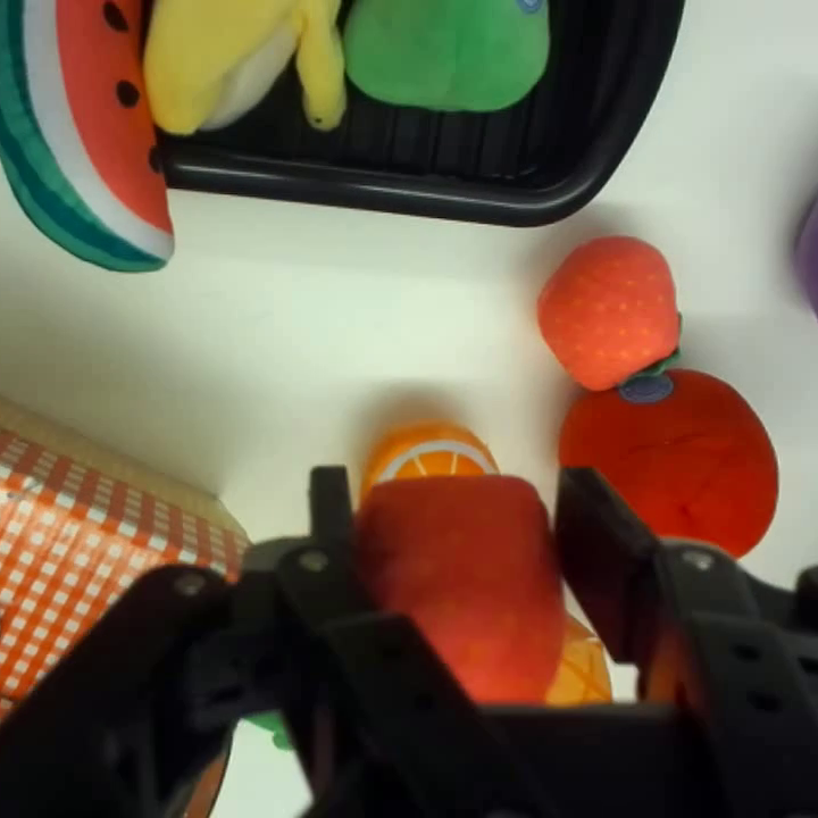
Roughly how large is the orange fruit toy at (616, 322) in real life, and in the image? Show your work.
Real span ≈ 5.2 cm
Edge pixels: (577, 248), (642, 369)
Span in pixels = √((642 − 577)² + (369 − 248)²) = 137 px
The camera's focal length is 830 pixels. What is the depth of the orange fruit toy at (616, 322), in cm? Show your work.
Distance from the camera = focal length × real span ÷ span in pixels = 830 × 5.2 ÷ 137 = 31.5 cm
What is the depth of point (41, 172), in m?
0.255
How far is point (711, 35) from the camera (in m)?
0.320
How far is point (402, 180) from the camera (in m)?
0.309
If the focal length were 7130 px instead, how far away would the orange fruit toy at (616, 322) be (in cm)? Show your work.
Distance from the camera = focal length × real span ÷ span in pixels = 7130 × 5.2 ÷ 137 = 270.6 cm
